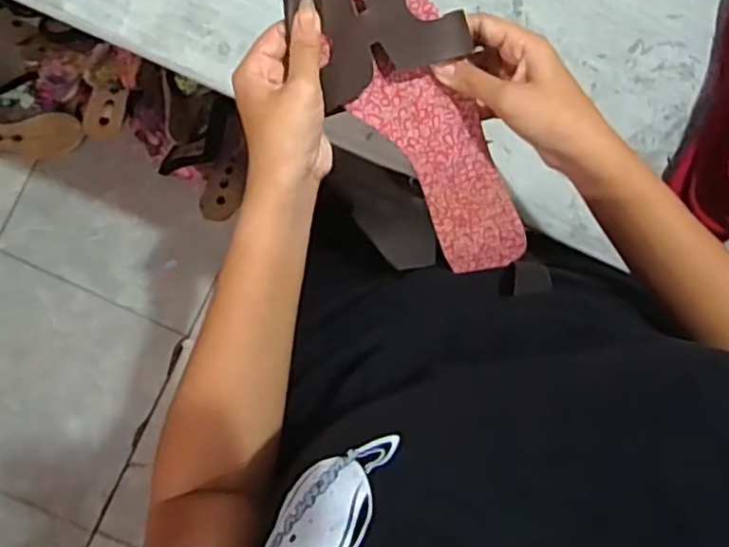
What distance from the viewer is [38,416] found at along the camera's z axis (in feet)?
4.517

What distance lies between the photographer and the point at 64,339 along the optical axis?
1349 mm

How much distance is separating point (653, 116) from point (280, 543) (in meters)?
0.452

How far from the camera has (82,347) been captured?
135.4 centimetres

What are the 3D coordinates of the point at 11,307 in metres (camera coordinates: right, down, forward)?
(-0.664, 0.051, 1.376)

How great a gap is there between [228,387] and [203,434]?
2.7 cm

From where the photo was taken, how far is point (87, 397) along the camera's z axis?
138.6 centimetres

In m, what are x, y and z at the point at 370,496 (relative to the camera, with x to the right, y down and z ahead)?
(0.004, 0.077, 0.258)

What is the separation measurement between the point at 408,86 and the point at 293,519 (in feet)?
0.838

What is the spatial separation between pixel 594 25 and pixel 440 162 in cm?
22.0

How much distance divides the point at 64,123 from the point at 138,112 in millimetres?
247

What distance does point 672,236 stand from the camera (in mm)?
377

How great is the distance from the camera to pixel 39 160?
1.325m

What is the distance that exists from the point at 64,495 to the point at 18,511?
0.080 metres

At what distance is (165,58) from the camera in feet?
1.790

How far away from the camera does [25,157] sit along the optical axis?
52.09 inches

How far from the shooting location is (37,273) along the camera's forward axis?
136.2 cm

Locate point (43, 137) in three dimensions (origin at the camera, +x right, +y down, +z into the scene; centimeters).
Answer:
(-60.0, -26.5, 130.5)
